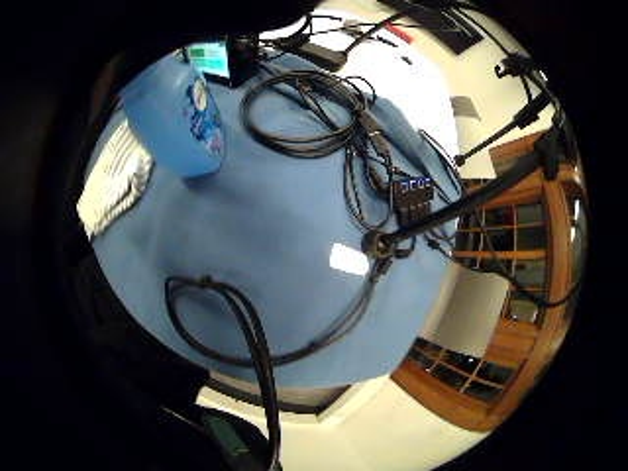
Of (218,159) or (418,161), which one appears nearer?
(218,159)

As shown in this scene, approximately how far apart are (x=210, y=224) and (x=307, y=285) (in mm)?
121

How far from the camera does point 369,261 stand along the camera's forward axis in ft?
0.599

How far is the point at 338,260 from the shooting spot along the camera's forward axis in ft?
0.557

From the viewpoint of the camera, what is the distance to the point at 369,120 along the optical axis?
17.0 cm

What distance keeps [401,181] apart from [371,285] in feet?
0.485

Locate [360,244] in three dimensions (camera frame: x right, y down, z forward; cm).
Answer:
(5.2, 2.2, 18.0)

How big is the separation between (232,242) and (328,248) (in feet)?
0.340

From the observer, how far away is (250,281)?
0.138 metres

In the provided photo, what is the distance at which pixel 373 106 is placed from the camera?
0.616 ft

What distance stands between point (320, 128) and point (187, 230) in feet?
0.671

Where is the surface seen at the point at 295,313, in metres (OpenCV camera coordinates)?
(-0.026, 0.096, 0.149)

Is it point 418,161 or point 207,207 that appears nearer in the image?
point 207,207

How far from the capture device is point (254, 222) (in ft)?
0.477

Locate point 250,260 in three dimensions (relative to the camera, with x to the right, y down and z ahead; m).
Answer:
(-0.069, 0.034, 0.140)

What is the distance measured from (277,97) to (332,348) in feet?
1.185

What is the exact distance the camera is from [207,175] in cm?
13.5

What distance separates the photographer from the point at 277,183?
15.7cm

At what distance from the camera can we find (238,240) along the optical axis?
0.455 ft

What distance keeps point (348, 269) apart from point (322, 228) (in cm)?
5.9

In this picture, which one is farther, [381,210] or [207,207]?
[381,210]
